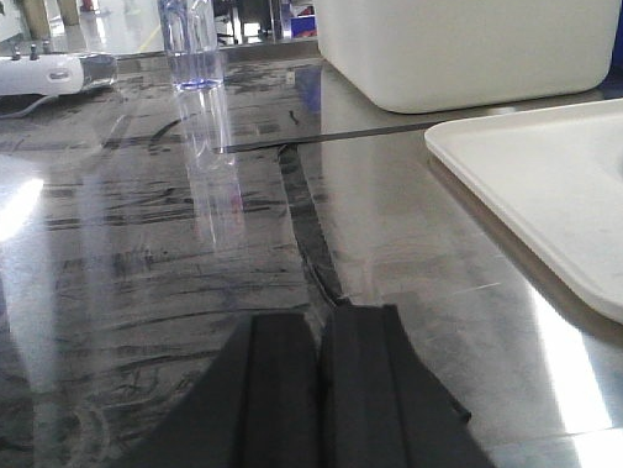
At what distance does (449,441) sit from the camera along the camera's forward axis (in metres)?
0.08

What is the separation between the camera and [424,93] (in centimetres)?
50.7

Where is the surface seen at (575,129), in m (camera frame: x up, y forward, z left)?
(0.078, 0.449, -0.196)

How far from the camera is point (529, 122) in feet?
1.51

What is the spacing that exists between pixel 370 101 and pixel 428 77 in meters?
0.09

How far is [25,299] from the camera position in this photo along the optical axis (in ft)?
0.99

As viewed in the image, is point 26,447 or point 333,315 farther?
point 26,447

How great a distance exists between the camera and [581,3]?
0.49 metres

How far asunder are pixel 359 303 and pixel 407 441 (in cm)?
19.7

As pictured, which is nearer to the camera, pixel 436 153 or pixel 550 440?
pixel 550 440

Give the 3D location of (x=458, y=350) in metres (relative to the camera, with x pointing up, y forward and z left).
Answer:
(-0.046, 0.244, -0.058)

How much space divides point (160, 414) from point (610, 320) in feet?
0.60

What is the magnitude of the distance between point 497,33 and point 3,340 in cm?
41.8

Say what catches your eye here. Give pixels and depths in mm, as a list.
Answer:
- tray (550,193): 356 mm

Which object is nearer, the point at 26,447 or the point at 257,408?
the point at 257,408

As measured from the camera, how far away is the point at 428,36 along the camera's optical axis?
0.48 m

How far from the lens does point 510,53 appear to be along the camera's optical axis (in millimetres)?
501

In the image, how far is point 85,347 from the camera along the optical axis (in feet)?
0.86
